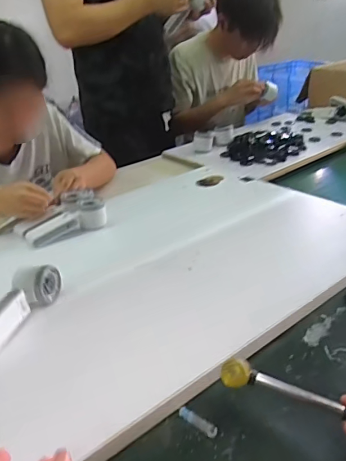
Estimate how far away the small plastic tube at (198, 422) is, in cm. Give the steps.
Opposite edges: (179, 408), (216, 435)
Actual span ~ 5.1 cm
Apparent span = sqrt((216 - 179)**2 + (435 - 408)**2) = 46 px
Focal length ~ 440 px
Depth = focal length * actual span / apparent span = 440 * 5.1 / 46 = 48.8 cm
